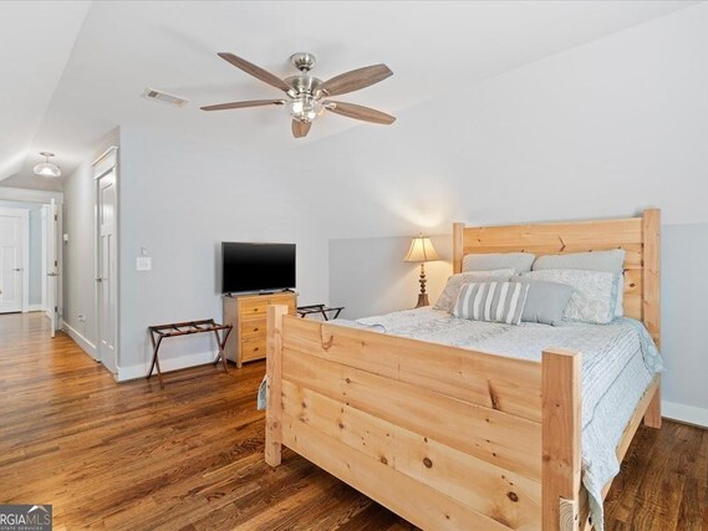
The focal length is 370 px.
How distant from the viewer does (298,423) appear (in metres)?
1.97

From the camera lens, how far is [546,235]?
286cm

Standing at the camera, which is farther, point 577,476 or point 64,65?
point 64,65

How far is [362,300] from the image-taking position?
465cm

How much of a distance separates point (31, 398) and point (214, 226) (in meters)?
2.11

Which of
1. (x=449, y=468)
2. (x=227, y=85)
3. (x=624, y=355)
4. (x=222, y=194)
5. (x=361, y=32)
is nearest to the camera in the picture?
(x=449, y=468)

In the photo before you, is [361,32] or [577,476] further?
[361,32]

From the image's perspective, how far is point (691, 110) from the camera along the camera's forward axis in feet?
6.81

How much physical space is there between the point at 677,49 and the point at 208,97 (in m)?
3.11

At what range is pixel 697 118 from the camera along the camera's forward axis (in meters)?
2.07

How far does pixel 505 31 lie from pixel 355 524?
267cm

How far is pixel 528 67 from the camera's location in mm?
2484

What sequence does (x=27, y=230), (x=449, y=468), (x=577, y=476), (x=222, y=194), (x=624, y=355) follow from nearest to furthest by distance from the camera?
1. (x=577, y=476)
2. (x=449, y=468)
3. (x=624, y=355)
4. (x=222, y=194)
5. (x=27, y=230)

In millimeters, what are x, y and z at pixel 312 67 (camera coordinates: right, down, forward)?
(-267, -1309, 2482)

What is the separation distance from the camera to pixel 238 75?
8.58 feet

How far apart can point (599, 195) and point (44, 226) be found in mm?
9059

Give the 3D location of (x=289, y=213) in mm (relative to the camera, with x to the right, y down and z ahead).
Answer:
(-814, -664, 4782)

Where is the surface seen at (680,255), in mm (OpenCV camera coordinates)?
(2154, -66, 2363)

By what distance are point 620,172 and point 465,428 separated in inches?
86.7

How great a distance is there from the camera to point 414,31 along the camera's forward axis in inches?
84.4

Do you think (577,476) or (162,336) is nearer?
(577,476)

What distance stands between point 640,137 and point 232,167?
12.3 feet

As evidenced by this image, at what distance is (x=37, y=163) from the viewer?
476 cm
